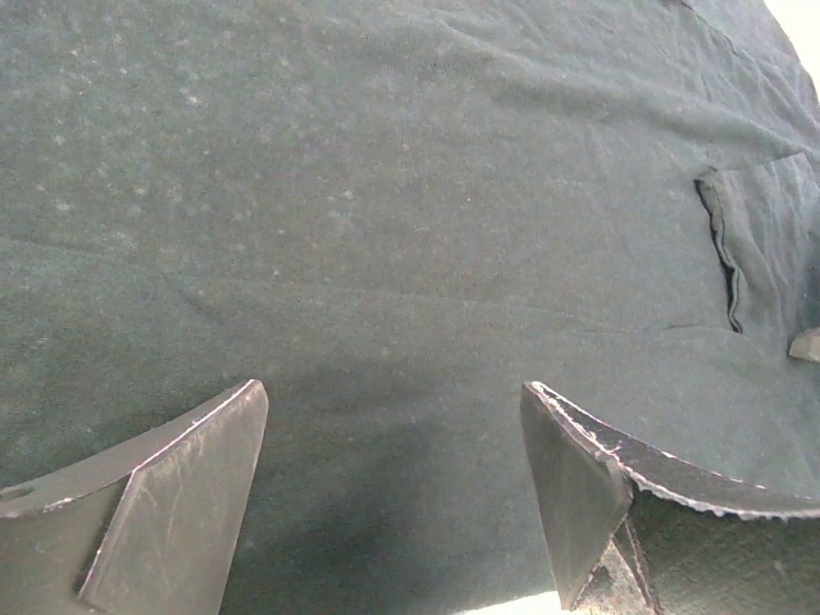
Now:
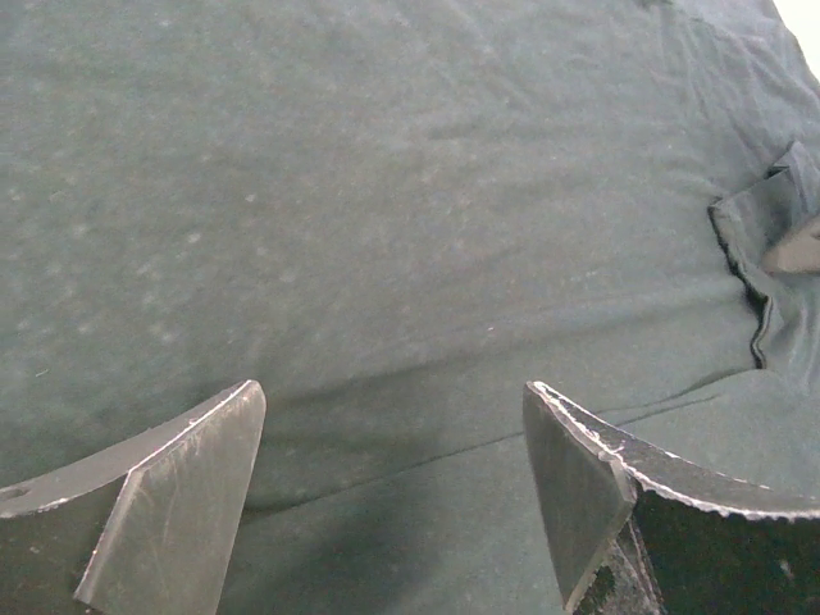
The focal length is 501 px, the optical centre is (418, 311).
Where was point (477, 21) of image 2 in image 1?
[592, 288]
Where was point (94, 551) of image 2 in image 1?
on the gripper
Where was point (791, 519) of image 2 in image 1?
on the gripper
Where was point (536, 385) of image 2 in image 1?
on the gripper
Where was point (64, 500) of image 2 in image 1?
on the gripper
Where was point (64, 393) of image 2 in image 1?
out of view
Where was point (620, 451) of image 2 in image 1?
on the gripper
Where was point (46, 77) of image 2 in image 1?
hidden
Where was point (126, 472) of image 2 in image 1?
on the gripper
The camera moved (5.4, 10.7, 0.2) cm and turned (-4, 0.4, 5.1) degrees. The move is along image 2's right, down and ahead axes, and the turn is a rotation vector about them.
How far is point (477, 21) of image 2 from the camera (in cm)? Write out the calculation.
Match in image 1: (592, 288)
Lens distortion: small
Corrected for the turn = (592, 288) rotated by (4, -0.4, -5.1) degrees = (585, 238)
Shift in y = 238 - 21 = 217 px
Pixels from centre = 238 - 311 = -73 px
Depth = (focal length · move down - pixels from centre · move ahead) / shift = (501 · 10.7 - (-73) · 0.2) / 217 = (5360.7 - (-14.6)) / 217 = 5375.3 / 217 = 24.8 cm
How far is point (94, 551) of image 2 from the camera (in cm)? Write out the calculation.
Match in image 1: it moves with the camera, so can't triangulate
Depth by eye ≈ 6.9 cm
